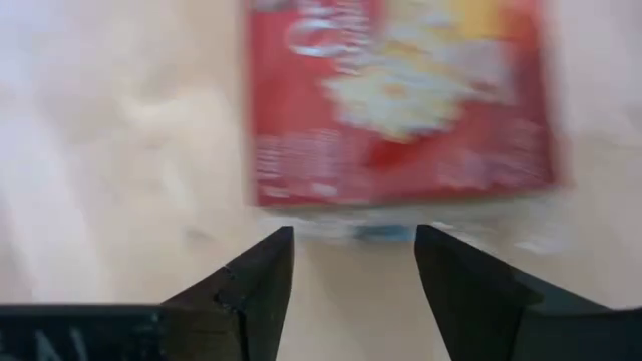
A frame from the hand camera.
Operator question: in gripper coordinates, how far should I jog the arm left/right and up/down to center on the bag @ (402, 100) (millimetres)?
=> To line the gripper up with the bag @ (402, 100) in its own frame, it should move 16 millimetres to the right and 43 millimetres up.
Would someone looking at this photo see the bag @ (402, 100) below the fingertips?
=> No.
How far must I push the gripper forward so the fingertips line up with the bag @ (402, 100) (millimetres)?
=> About 16 millimetres.
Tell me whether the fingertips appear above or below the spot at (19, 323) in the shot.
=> In the shot, the fingertips are above the spot at (19, 323).
